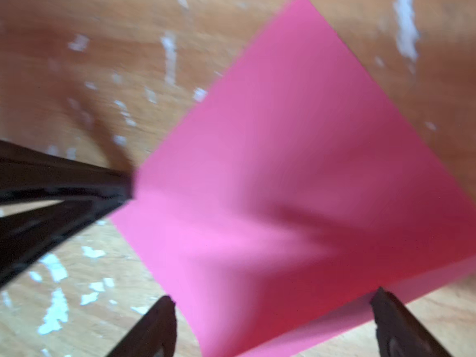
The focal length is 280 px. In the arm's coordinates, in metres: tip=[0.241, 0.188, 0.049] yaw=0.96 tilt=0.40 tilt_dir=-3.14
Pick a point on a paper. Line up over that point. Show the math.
Paper: pixel (299, 204)
Spot straight below the gripper: (295, 257)
Error right in the picture ≈ 0.001 m
Error up in the picture ≈ 0.024 m
Picture right, in the arm's axes = (cos(yaw), sin(yaw)) = (cos(0.96), sin(0.96)) = (0.574, 0.819)
Picture up, in the arm's axes = (-sin(yaw), cos(yaw)) = (-0.819, 0.574)
Move = error right * picture right + error up * picture up = 0.001 * (0.574, 0.819) + 0.024 * (-0.819, 0.574) = (-0.019, 0.015) m
New position = tip + move = (0.241, 0.188) + (-0.019, 0.015) = (0.222, 0.203) m
Distance to move = sqrt((-0.019)^2 + 0.015^2) = 0.024 m
Already lined up (within 0.02 m)? 0.024 >= 0.02, so no
